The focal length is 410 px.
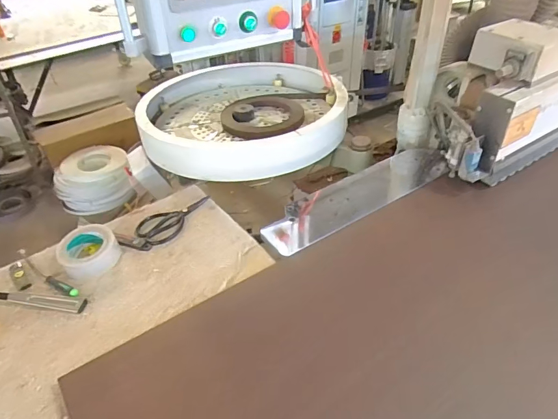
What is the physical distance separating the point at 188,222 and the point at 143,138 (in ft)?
1.252

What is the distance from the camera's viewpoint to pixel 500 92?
0.885 metres

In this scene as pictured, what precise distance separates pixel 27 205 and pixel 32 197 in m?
0.066

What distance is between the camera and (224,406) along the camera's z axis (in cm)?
60.4

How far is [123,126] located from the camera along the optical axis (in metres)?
2.508

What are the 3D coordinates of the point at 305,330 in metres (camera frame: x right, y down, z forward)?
(0.043, 0.197, 0.668)

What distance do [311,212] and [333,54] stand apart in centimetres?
156.1

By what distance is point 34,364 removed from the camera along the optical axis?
27.50 inches

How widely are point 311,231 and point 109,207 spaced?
1.435 m

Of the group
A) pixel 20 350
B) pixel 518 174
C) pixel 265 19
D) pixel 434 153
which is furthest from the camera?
pixel 434 153

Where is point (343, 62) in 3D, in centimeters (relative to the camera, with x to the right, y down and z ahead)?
(41.9, -95.4, 266.2)

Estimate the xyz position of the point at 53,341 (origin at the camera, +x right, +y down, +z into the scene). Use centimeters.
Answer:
(-40.2, 23.6, 73.4)

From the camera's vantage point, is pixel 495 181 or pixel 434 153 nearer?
pixel 495 181

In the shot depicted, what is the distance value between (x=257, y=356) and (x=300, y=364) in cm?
6.8

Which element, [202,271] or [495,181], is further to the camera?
[495,181]

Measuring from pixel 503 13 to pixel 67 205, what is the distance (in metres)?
2.289

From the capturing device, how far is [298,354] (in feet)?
2.122

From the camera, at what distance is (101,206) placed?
94.33 inches

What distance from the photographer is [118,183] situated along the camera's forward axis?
231.2 centimetres

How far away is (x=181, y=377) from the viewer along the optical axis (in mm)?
632

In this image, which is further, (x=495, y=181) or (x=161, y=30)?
(x=495, y=181)

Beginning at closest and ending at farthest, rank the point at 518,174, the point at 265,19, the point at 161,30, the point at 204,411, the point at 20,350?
the point at 204,411
the point at 20,350
the point at 161,30
the point at 265,19
the point at 518,174

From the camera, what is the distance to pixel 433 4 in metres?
0.927
